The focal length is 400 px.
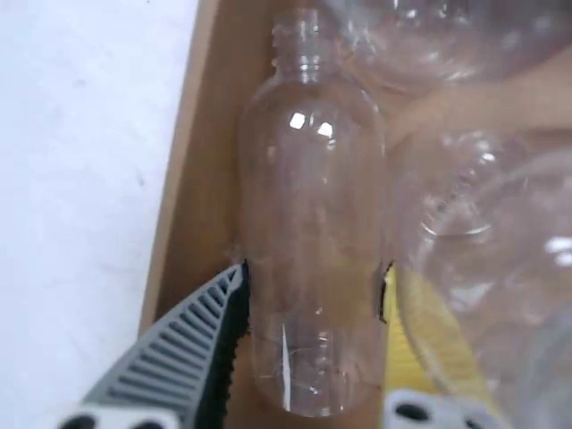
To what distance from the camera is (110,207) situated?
0.552 ft

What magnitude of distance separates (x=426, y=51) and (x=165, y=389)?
5.19 inches

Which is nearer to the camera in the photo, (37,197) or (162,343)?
(162,343)

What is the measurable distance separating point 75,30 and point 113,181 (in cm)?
5.7

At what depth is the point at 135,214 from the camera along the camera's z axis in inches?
6.54

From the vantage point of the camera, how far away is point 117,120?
157 mm

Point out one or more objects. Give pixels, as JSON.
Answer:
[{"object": "clear bottle", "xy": [308, 197]}]

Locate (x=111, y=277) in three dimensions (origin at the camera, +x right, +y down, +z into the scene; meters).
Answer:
(-0.077, 0.026, 0.178)

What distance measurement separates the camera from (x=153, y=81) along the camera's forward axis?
14.9 cm

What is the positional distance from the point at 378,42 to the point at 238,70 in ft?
0.168

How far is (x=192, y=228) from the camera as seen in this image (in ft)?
0.429

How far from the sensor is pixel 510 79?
139 mm

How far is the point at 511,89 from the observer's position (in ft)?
0.457

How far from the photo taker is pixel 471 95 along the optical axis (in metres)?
0.144

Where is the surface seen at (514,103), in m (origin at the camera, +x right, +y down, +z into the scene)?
(0.078, -0.040, 0.140)

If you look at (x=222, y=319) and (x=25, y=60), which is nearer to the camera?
(x=222, y=319)
